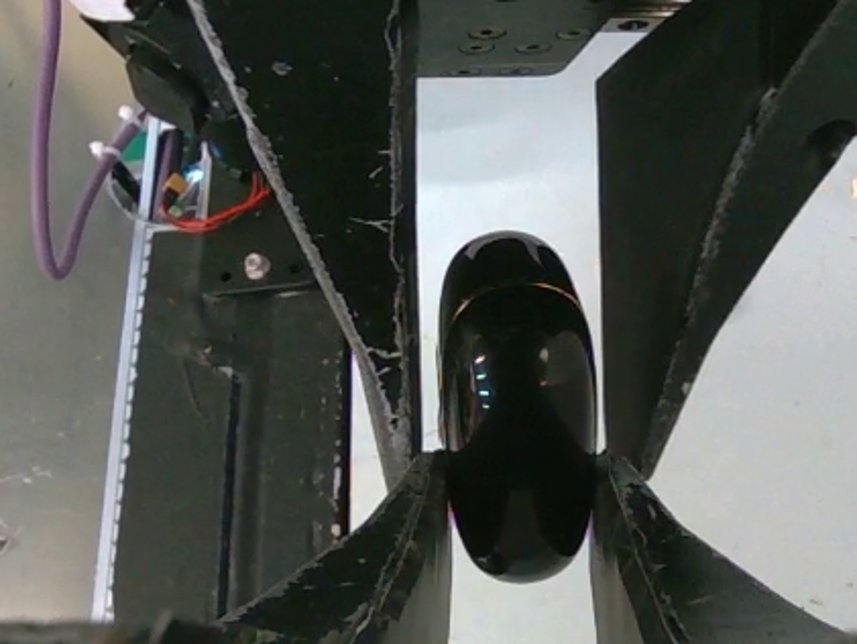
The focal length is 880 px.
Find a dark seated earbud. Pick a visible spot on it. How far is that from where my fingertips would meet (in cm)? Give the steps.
Where the fingertips would meet: at (525, 472), depth: about 14.9 cm
Dark seated earbud: at (511, 320), depth: about 12.3 cm
Forward = object depth - fingertip depth = 12.3 - 14.9 = -2.6 cm
Right of the fingertips: about -0.2 cm
Down from the fingertips: about -2.4 cm
Total distance = sqrt(forward^2 + right^2 + down^2) = sqrt((-2.6)^2 + (-0.2)^2 + (-2.4)^2) = 3.5 cm
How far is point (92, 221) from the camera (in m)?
0.520
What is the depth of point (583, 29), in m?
0.146
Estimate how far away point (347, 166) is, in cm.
10.6
